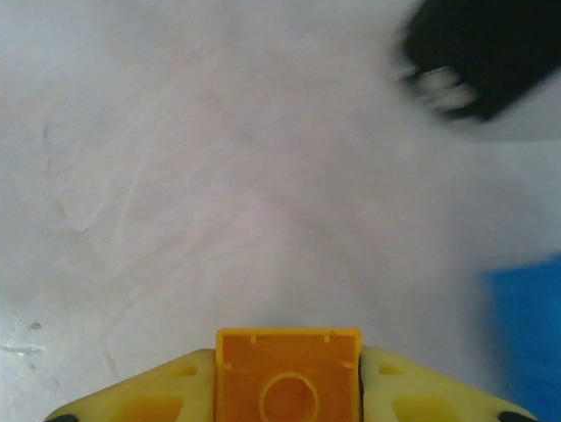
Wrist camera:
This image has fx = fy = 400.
Operator: How much distance separates the camera from the orange lego at pixel (289, 393), in centimetres? Leave out the unit.
Robot: 7.4
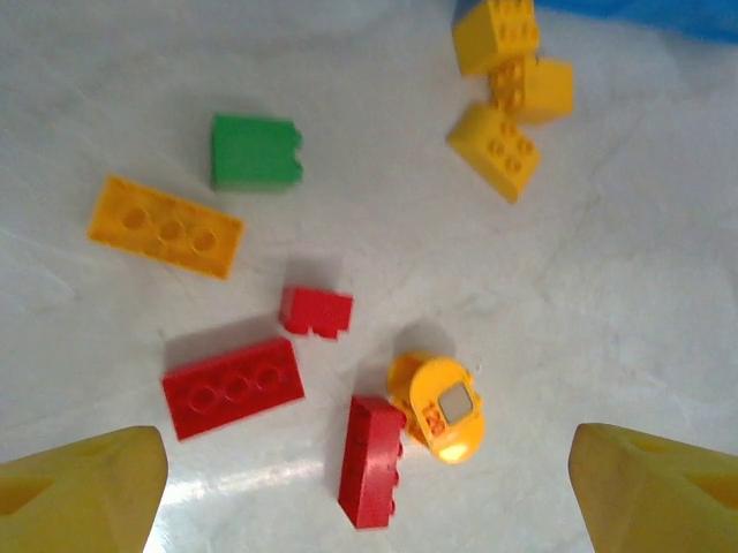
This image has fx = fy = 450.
Operator: How much distance separates the camera from the red brick at pixel (371, 461), in centimetres? Leave out the unit.
Robot: 24.0
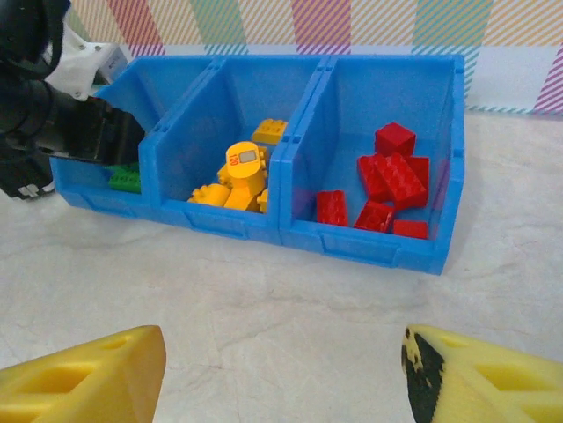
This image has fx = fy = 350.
Operator: How much distance separates the camera from the bright blue three-compartment plastic tray at pixel (352, 242), in centimetres? Leave out the unit.
Robot: 32.1
